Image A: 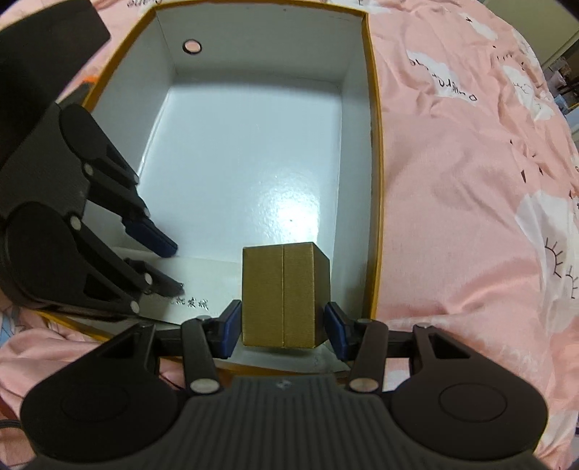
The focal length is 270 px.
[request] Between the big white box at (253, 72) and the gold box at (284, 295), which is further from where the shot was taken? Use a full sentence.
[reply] Depth comparison of the gold box at (284, 295) and the big white box at (253, 72): the farther is the big white box.
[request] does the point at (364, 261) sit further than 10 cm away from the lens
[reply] yes
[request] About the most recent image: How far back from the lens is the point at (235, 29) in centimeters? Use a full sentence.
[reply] The z-distance from the camera to the point at (235, 29) is 21.6 cm.
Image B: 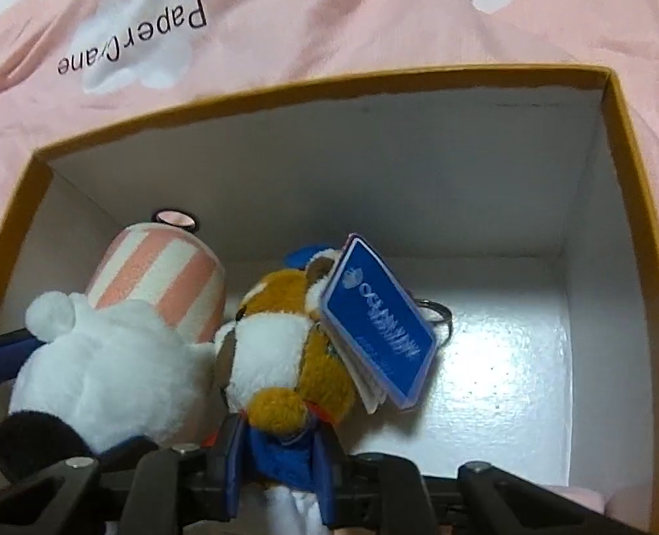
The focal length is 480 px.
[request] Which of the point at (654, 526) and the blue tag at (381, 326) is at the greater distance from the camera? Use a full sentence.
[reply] Of the point at (654, 526) and the blue tag at (381, 326), the one farther from the camera is the blue tag at (381, 326).
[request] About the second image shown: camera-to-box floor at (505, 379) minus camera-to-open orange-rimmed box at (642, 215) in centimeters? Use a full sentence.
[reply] Behind the open orange-rimmed box at (642, 215), at a greater camera distance, sits the box floor at (505, 379), by 9.1 cm.
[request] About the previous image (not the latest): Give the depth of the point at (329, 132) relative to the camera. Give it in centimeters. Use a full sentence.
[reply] The camera is separated from the point at (329, 132) by 27.6 cm.
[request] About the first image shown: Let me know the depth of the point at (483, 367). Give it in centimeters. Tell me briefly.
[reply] The camera depth at the point at (483, 367) is 5.2 cm.
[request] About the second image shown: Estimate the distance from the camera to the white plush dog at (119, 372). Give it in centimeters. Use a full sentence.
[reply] The z-distance from the camera to the white plush dog at (119, 372) is 13.9 cm.
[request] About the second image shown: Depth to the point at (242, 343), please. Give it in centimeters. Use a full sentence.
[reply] The image puts the point at (242, 343) at a depth of 15.9 cm.
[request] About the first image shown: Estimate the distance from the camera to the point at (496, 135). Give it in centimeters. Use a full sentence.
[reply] The point at (496, 135) lies at roughly 26.9 cm from the camera.
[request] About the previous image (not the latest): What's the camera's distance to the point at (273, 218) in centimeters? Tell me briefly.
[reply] The point at (273, 218) sits 25.2 cm from the camera.
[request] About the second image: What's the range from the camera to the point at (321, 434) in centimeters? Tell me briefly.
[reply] The depth of the point at (321, 434) is 12.2 cm.
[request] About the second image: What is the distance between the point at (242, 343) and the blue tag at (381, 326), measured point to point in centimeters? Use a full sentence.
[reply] Taking depth into account, the point at (242, 343) and the blue tag at (381, 326) are 4.7 cm apart.
